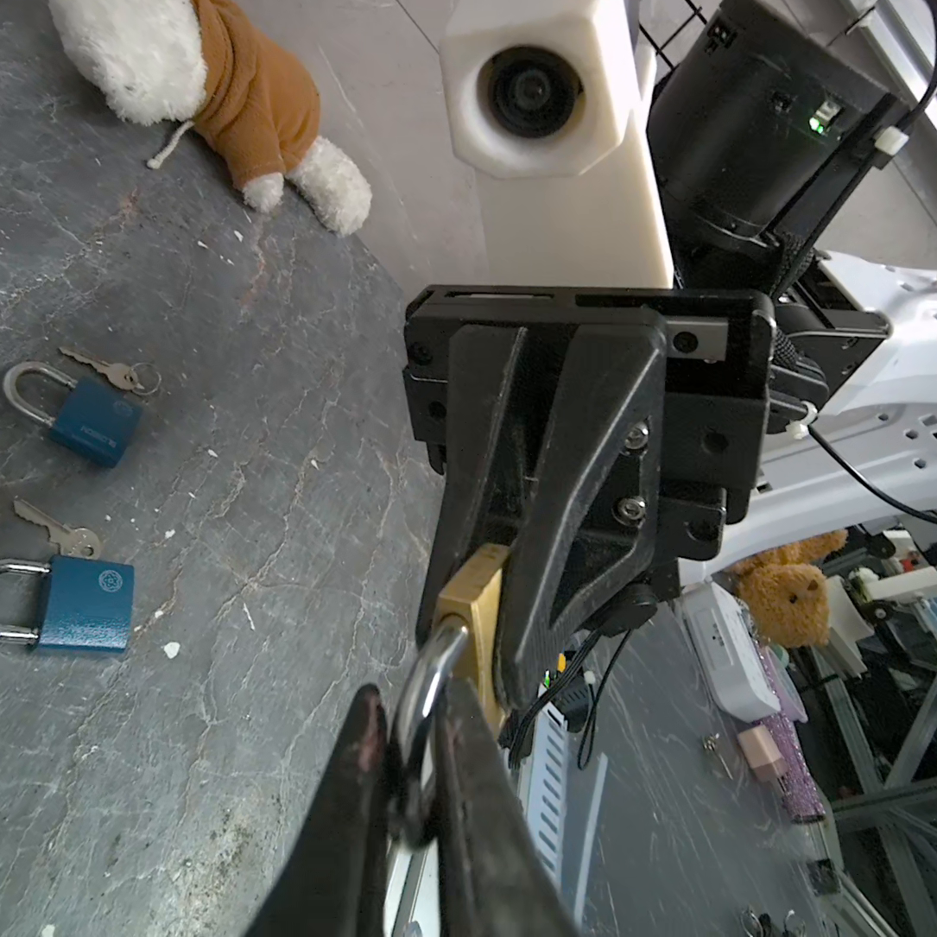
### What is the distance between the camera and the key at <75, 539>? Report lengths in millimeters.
approx. 271 millimeters

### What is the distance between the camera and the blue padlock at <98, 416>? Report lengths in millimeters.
approx. 297 millimeters

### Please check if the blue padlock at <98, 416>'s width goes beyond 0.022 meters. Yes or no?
yes

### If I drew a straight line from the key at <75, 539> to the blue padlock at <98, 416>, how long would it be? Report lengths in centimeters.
approx. 5.9 centimeters

